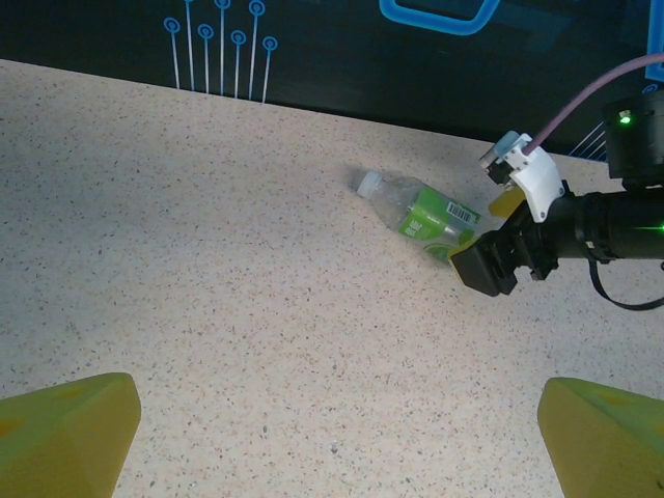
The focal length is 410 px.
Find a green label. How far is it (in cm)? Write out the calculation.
Location: (439, 222)
Endpoints: (425, 249), (454, 201)
Span in pixels = sqrt((454 - 425)^2 + (249 - 201)^2) = 56 px
Real span ≈ 6.3 cm
Depth = focal length * real span / span in pixels = 410 * 6.3 / 56 = 46.1 cm
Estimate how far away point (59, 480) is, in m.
0.07
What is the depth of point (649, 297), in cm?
53.3
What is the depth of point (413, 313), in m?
0.44
